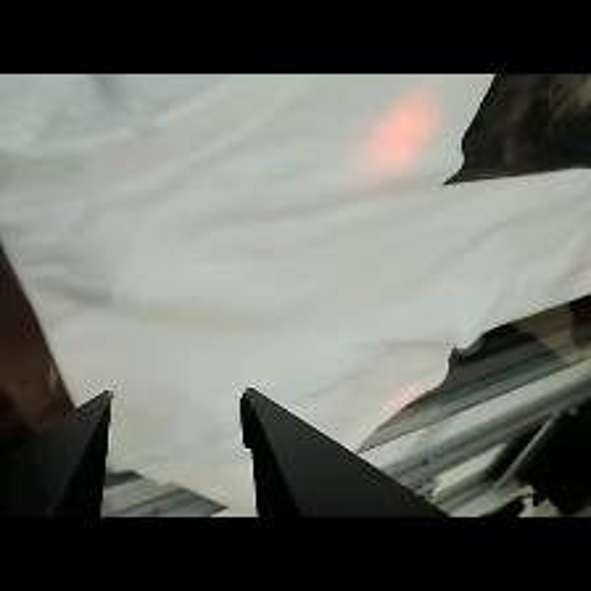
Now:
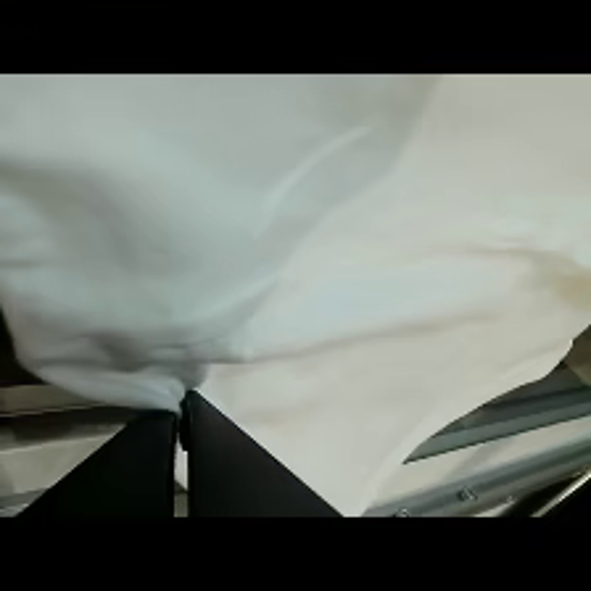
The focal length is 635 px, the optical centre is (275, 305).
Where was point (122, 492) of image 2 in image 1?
on the gripper
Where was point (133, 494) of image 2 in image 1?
on the gripper
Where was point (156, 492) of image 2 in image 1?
on the gripper
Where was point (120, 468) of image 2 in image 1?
on the gripper
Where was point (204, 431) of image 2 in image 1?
on the gripper
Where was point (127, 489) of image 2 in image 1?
on the gripper
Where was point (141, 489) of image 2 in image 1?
on the gripper
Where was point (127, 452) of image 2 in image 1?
on the gripper
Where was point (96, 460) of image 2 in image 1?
on the gripper
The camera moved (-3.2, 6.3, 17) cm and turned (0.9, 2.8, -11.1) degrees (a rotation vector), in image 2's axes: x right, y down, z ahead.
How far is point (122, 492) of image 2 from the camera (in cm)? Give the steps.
Same point in image 1: it moves with the camera, so can't triangulate
Estimated depth ≈ 10.5 cm
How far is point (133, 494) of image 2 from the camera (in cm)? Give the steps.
Same point in image 1: it moves with the camera, so can't triangulate
Estimated depth ≈ 10.5 cm
